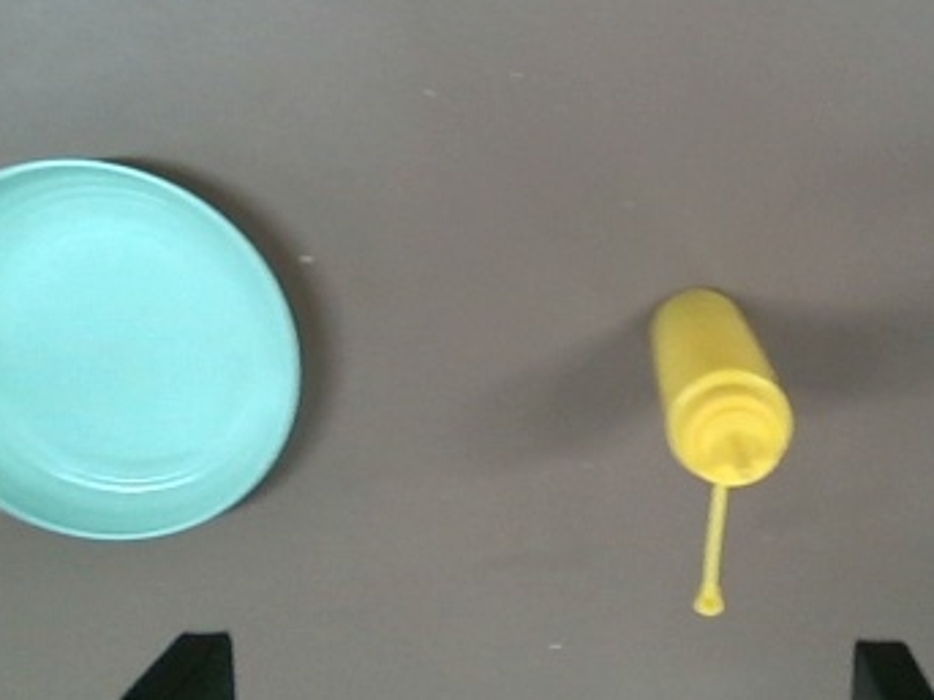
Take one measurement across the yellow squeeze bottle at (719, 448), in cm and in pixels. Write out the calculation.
Physical size ≈ 4.5 cm
Edge pixels: (675, 456), (788, 437)
Size in pixels = √((788 - 675)² + (456 - 437)²) = 115 px
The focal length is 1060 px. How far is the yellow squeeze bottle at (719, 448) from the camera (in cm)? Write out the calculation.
Distance = focal length · physical size / size in pixels = 1060 · 4.5 / 115 = 41.5 cm
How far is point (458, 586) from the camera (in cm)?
58.3
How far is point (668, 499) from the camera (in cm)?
57.1
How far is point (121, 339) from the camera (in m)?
0.535
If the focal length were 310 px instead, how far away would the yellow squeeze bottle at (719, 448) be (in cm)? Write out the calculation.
Distance = focal length · physical size / size in pixels = 310 · 4.5 / 115 = 12.1 cm
